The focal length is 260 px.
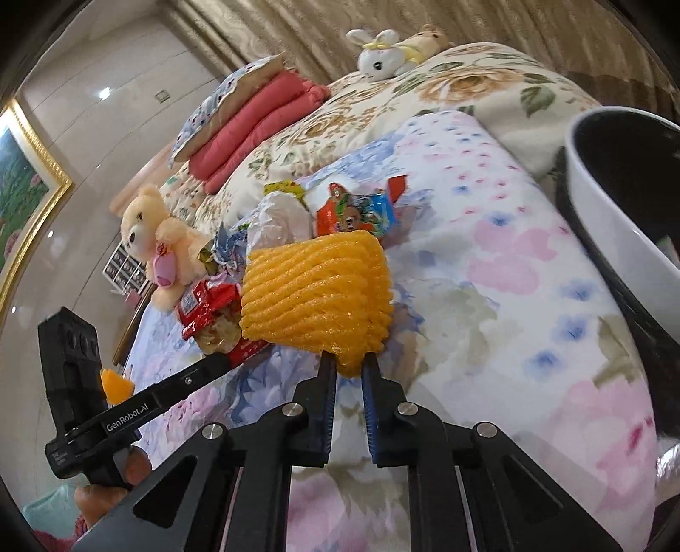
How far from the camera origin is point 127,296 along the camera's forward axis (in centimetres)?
88.2

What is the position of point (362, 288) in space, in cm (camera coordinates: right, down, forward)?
(0.7, -0.1, 11.0)

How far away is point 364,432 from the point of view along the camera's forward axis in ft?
0.366

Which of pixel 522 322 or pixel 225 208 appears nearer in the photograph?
pixel 522 322

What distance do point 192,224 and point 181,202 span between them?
0.139 meters

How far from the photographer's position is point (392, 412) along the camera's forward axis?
7.6 centimetres

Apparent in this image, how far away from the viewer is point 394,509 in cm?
8.2

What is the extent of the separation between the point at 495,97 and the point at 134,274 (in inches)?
53.42

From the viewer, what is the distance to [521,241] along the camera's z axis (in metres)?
0.121

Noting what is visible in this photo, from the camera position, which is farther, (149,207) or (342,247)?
(149,207)

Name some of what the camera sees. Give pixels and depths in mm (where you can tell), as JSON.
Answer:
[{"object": "orange-and-blue packet", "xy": [357, 210], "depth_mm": 177}, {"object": "yellow foam net", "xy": [317, 292]}, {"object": "white bin", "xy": [611, 220]}]

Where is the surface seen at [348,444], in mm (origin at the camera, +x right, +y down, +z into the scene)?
(1, 74, 111)

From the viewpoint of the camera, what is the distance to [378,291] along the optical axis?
0.390ft

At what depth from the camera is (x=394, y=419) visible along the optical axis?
7.3 centimetres

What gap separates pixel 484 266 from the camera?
12.9 centimetres

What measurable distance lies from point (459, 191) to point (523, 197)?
0.170 feet

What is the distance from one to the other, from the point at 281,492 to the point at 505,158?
25.4 cm

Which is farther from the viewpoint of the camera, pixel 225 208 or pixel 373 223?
pixel 225 208
